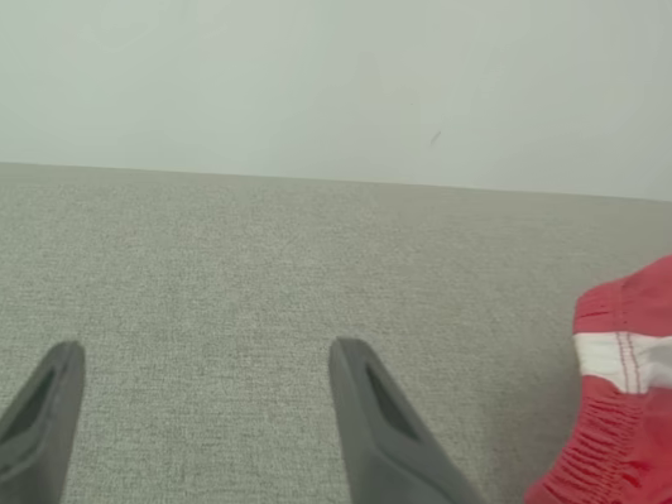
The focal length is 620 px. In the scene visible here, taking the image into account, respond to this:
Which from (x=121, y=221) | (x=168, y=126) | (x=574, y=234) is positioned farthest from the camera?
(x=168, y=126)

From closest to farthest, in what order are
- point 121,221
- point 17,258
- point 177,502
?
1. point 177,502
2. point 17,258
3. point 121,221

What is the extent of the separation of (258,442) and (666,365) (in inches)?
5.54

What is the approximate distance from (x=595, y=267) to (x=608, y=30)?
401 millimetres

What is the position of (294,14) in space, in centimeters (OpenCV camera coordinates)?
(-4.2, -23.1, 64.2)

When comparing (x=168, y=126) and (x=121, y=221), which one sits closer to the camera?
(x=121, y=221)

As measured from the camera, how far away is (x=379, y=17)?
662 millimetres

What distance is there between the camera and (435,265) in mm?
378

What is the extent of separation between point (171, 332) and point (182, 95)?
0.426 meters

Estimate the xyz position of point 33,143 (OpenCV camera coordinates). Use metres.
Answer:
(-0.318, -0.120, 0.626)

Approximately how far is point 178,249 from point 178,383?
0.118 m

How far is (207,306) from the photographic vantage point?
302mm

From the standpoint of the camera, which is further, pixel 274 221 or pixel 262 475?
pixel 274 221

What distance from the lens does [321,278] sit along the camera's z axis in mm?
344

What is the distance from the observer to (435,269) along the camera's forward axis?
0.375m

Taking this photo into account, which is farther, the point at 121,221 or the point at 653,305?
the point at 121,221

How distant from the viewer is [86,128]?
635 mm

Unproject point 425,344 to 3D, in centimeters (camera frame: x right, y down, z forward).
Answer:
(4.2, 4.4, 30.6)

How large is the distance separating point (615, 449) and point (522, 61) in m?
0.576

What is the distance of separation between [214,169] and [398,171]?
0.205 m

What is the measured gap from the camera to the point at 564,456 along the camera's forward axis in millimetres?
207

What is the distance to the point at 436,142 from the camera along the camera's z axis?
0.731m

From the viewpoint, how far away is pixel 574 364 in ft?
1.030
